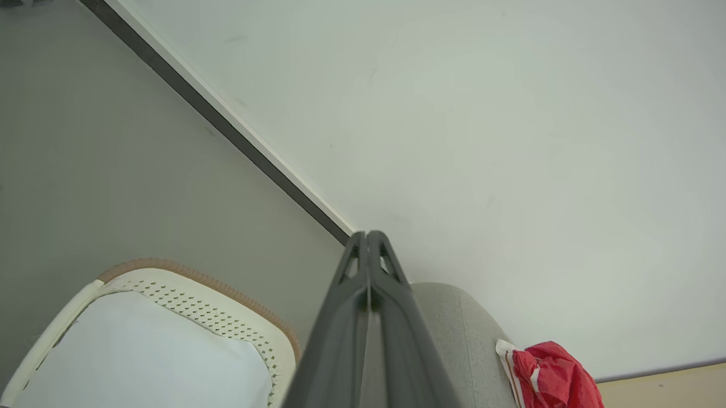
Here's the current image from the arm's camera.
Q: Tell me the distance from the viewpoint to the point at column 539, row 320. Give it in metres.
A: 1.049 metres
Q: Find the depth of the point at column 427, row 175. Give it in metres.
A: 0.706 metres
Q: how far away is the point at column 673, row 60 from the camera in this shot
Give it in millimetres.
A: 493 millimetres
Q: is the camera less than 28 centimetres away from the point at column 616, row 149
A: no
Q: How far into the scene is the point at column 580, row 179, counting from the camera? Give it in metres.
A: 0.666 metres
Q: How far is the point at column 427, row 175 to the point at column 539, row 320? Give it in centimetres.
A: 80.2 centimetres
